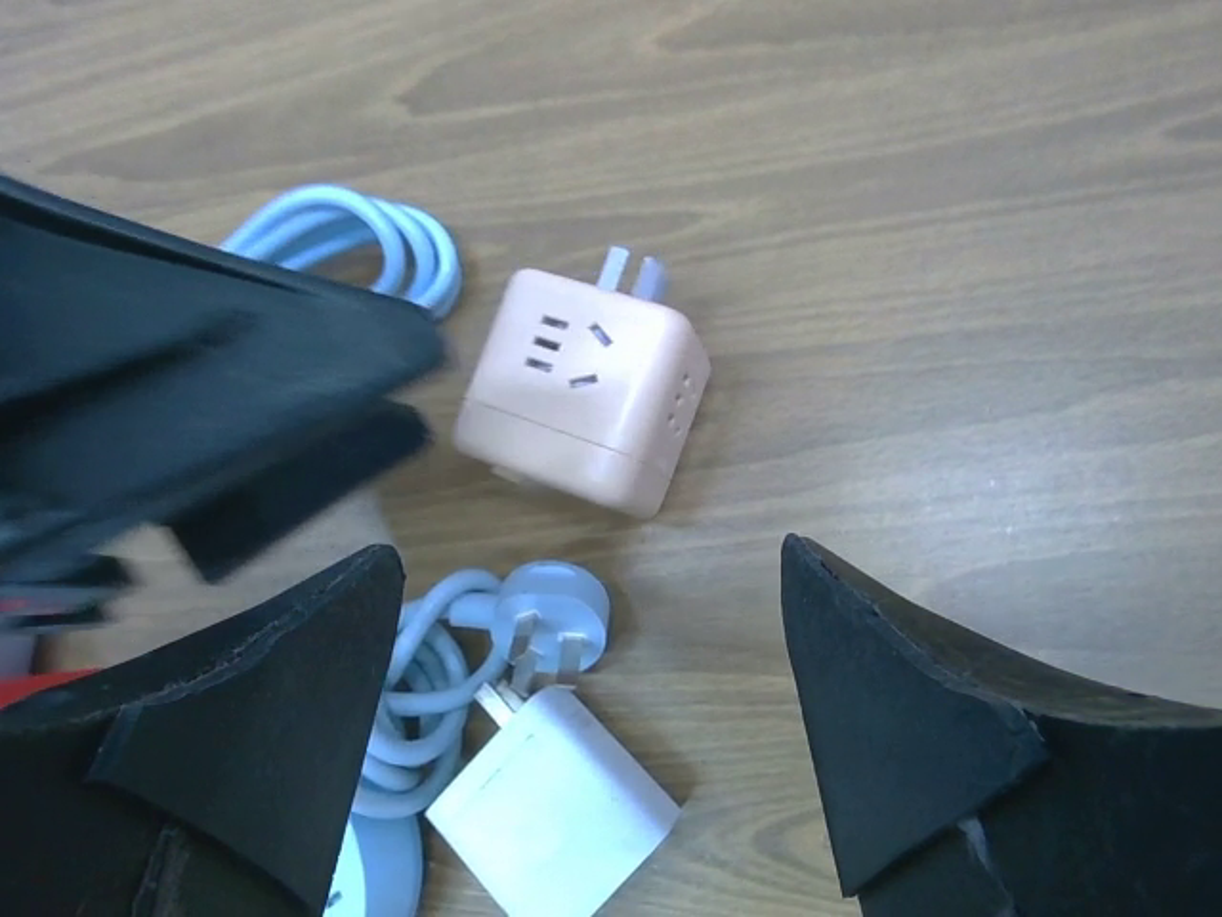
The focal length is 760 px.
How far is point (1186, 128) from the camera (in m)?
0.231
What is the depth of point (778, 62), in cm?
26.8
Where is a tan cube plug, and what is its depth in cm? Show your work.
Location: (592, 373)
Edges: (550, 485), (620, 293)
Apparent size = √((620 - 550)² + (485 - 293)²) = 204 px
Physical size ≈ 5.6 cm
Depth = focal length · physical size / apparent size = 760 · 5.6 / 204 = 20.9 cm
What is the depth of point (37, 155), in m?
0.356
